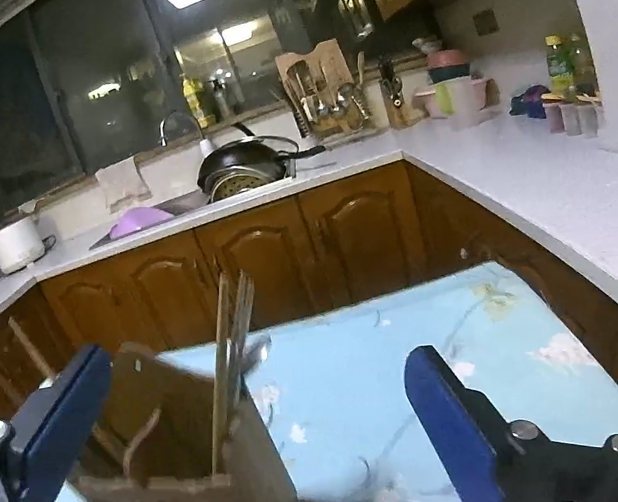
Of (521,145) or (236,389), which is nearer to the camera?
(236,389)

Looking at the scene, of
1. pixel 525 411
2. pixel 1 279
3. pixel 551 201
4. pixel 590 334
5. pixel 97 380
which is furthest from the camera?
pixel 1 279

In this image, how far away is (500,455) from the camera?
67 millimetres

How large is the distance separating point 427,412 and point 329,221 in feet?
3.854

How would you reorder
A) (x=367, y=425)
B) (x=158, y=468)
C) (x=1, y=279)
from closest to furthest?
1. (x=158, y=468)
2. (x=367, y=425)
3. (x=1, y=279)

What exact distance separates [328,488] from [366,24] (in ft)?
6.184

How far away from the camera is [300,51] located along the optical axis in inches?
66.92

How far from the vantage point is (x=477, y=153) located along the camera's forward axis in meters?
0.883

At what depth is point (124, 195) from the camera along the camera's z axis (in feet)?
5.674

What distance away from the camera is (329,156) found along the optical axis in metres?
1.409

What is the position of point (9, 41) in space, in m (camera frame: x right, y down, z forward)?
(-1.662, -1.205, 1.551)

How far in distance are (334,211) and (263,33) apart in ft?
3.377

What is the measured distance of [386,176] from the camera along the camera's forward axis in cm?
121.7

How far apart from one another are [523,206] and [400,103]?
1.044 m

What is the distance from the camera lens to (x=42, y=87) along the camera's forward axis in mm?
1681

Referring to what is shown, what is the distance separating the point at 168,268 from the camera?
1300 mm

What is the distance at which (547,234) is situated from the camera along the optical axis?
46.1 centimetres

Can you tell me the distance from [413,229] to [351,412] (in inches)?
38.58

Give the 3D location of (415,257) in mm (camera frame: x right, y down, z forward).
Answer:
(360, 22, 1321)

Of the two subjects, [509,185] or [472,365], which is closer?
[472,365]

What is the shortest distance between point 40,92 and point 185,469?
222.9 centimetres

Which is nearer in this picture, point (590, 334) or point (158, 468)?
point (158, 468)

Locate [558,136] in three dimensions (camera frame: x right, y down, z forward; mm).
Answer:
(615, -265, 800)
